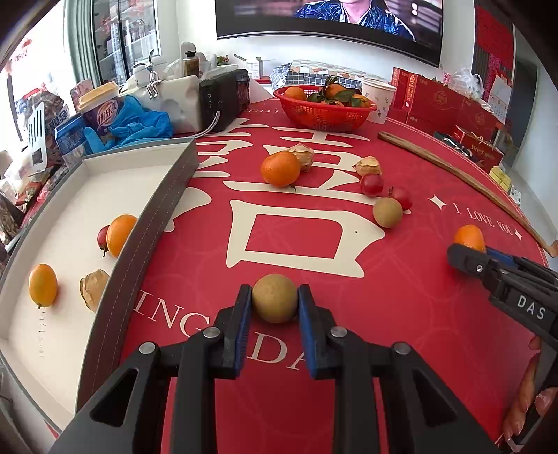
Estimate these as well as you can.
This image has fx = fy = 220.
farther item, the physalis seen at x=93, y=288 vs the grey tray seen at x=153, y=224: the grey tray
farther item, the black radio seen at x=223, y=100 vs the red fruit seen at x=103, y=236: the black radio
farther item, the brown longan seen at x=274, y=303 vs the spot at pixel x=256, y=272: the spot at pixel x=256, y=272
